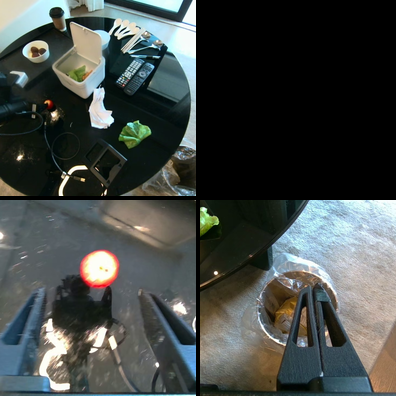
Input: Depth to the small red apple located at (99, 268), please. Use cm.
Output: 15.9 centimeters.
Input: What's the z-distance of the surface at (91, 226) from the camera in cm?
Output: 18.6 centimeters.
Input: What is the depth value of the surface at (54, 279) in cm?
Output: 18.4 centimeters.
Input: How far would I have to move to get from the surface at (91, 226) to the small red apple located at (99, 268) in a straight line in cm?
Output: 5.6 centimeters.
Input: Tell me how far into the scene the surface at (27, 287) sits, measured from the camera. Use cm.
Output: 18.1 centimeters.
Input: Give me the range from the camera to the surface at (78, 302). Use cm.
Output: 18.8 centimeters.
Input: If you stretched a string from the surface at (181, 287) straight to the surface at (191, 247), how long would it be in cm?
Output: 4.4 centimeters.
